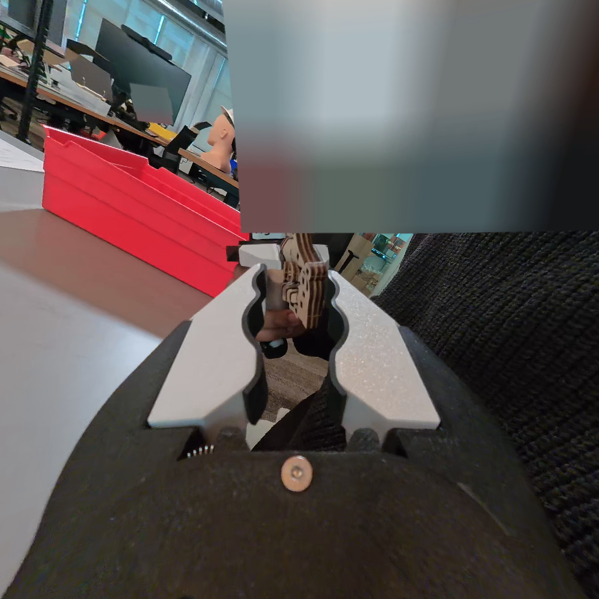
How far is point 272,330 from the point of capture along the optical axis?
25.9cm

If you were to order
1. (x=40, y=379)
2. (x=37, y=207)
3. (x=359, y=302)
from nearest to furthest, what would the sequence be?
(x=359, y=302) < (x=40, y=379) < (x=37, y=207)

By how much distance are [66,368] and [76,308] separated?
0.246 ft

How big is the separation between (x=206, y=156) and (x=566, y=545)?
1945 millimetres

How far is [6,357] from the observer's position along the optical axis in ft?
0.576

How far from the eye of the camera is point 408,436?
0.061 m

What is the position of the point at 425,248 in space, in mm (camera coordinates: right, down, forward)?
(121, -49, 248)

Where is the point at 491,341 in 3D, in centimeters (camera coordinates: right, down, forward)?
(11.2, 2.4, 15.1)

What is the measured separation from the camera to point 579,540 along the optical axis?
0.095 m

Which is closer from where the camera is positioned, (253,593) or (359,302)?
(253,593)

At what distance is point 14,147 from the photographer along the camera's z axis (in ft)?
1.599

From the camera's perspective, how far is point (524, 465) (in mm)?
120

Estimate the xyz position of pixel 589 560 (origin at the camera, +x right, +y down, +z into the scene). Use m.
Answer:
(0.100, 0.089, 0.091)

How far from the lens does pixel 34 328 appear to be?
0.203 meters

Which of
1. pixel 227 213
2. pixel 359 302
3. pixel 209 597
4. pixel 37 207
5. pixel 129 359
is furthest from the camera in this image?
pixel 227 213

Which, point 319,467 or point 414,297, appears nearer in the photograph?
point 319,467

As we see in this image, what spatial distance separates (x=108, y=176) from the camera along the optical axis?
1.073 ft

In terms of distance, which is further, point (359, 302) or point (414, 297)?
point (414, 297)

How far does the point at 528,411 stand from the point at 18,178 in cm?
64.2

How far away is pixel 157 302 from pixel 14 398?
16.3 cm

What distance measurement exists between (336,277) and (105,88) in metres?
4.205

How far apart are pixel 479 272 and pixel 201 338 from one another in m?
0.185

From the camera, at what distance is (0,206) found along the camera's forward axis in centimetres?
31.3
